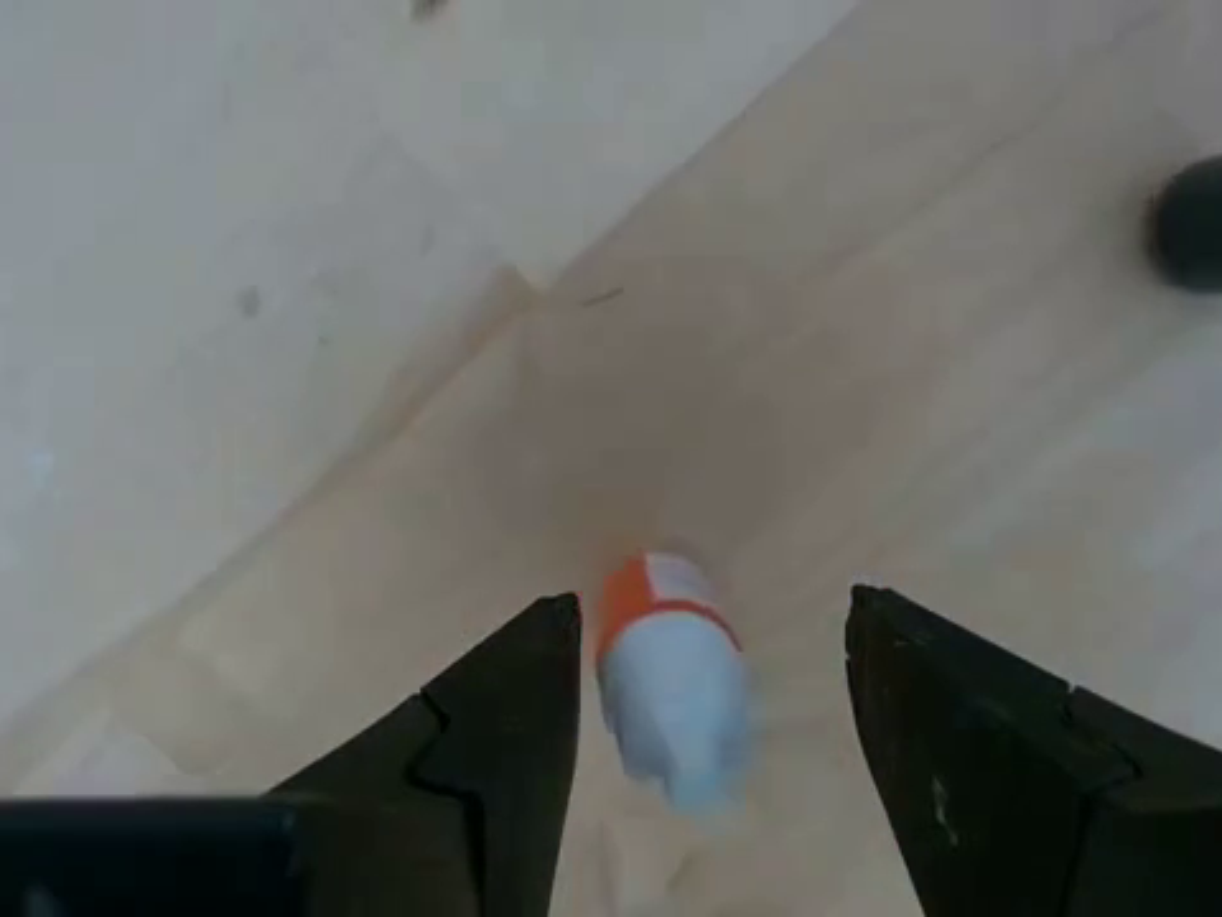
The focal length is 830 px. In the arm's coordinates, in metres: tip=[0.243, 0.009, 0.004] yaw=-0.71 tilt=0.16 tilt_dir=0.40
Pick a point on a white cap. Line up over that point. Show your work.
White cap: at (663, 686)
Going straight down, the gripper lands at: (707, 611)
Error right in the image ≈ -0.007 m
Error up in the image ≈ -0.002 m
Image right, in the arm's axes = (cos(yaw), sin(yaw)) = (cos(-0.71), sin(-0.71)) = (0.758, -0.652)
Image up, in the arm's axes = (-sin(yaw), cos(yaw)) = (0.652, 0.758)
Move = error right × image right + error up × image up = -0.007 × (0.758, -0.652) + (-0.002) × (0.652, 0.758) = (-0.007, 0.003) m
New position = tip + move = (0.243, 0.009) + (-0.007, 0.003) = (0.236, 0.012) m
Distance to move = √((-0.007)² + 0.003²) = 0.008 m
Lined up before the move (within 0.02 m)? 0.008 < 0.02, so yes
